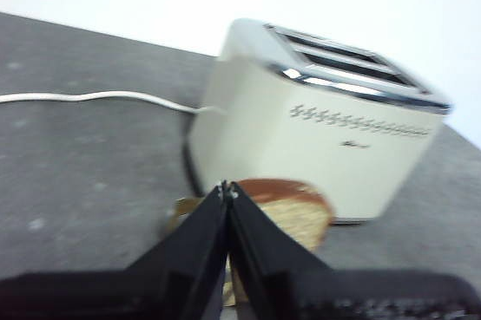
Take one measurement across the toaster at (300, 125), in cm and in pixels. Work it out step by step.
Physical size ≈ 24.7 cm
Opposite edges: (203, 98), (420, 159)
Size in the image = √((420 - 203)² + (159 - 98)²) = 225 px
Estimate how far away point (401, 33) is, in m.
0.881
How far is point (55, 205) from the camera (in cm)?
35.7
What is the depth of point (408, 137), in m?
0.404
